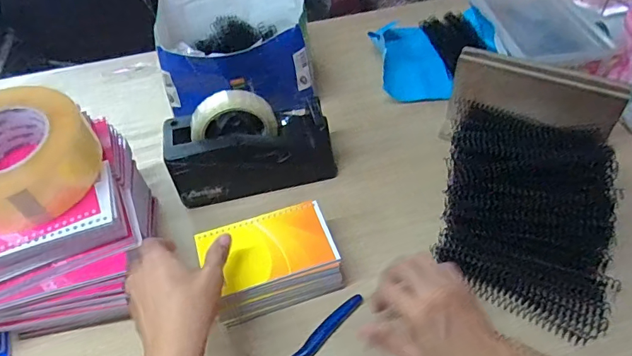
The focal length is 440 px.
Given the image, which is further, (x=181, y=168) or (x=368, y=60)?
(x=368, y=60)

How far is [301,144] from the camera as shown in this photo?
0.58 metres

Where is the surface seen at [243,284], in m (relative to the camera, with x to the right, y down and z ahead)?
(-0.073, 0.107, 0.443)

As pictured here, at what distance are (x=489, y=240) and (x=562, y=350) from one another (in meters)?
0.13

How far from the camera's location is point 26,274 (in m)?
0.41

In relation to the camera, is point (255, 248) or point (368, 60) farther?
point (368, 60)

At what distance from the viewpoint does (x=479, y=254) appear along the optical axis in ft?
1.62

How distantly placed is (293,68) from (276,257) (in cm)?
31.3

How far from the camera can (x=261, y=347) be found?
1.529 feet

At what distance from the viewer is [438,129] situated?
26.47 inches

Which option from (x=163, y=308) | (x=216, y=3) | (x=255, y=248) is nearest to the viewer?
(x=163, y=308)

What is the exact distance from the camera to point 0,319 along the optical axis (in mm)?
434

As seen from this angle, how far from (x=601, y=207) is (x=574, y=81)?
0.17 meters

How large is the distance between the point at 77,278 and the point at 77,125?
146mm

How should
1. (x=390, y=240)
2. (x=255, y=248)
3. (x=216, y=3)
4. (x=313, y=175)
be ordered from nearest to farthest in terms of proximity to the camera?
(x=255, y=248), (x=390, y=240), (x=313, y=175), (x=216, y=3)

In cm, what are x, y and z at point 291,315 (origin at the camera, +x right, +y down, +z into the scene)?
(-2.8, 15.3, 49.3)

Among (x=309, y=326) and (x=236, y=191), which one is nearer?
(x=309, y=326)

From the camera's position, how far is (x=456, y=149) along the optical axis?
54.9cm

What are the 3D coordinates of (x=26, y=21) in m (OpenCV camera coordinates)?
(-1.329, -0.716, 2.023)

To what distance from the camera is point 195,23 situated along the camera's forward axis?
768 mm

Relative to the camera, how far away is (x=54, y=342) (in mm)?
489

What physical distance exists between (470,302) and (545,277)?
0.14m

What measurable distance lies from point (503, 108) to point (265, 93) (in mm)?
338
